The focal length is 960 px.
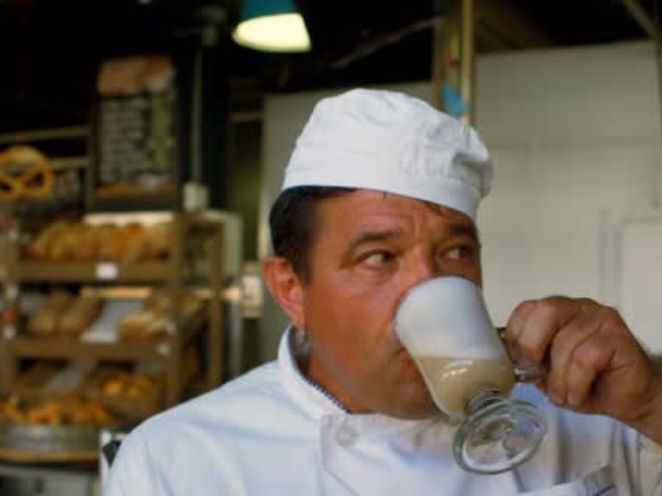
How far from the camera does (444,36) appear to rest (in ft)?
10.6

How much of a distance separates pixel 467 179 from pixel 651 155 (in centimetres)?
371

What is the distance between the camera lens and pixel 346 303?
1294mm

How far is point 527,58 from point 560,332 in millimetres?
4125

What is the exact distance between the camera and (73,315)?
4.64m

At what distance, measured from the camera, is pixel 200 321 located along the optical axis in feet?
14.9

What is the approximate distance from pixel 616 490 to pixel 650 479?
0.06 meters

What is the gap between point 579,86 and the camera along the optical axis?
491cm

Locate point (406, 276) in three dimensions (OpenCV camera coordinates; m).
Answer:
(0.10, 0.04, 1.26)

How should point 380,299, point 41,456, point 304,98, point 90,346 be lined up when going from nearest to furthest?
point 380,299 < point 41,456 < point 90,346 < point 304,98

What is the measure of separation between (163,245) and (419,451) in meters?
3.22

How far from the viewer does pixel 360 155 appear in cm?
132

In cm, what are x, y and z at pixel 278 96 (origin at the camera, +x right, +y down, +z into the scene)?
(-31, -89, 566)

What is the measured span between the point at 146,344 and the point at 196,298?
332 millimetres

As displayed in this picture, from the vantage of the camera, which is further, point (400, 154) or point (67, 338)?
point (67, 338)

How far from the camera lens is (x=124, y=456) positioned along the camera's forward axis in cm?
146

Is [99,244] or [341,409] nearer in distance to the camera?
[341,409]

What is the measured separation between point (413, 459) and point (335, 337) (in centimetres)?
22

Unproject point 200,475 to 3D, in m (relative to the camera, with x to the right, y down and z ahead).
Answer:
(-0.19, 0.33, 1.40)

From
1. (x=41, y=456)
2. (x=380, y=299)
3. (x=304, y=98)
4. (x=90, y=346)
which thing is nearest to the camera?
(x=380, y=299)

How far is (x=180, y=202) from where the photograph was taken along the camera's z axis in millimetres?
4919

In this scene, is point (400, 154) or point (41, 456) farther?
point (41, 456)

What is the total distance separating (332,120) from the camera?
1.35m
